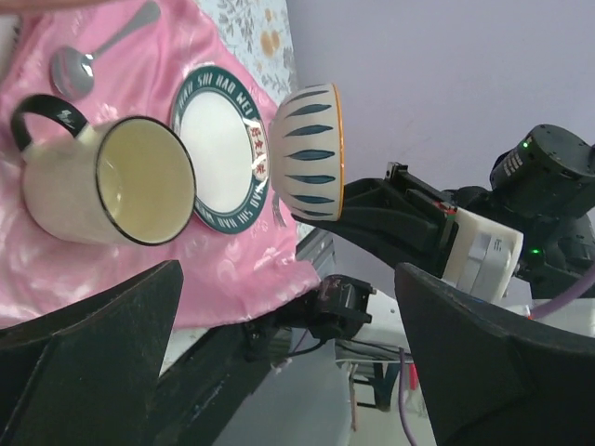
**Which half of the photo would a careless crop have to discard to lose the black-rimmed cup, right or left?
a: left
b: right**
a

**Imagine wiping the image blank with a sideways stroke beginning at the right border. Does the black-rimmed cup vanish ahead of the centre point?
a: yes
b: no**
b

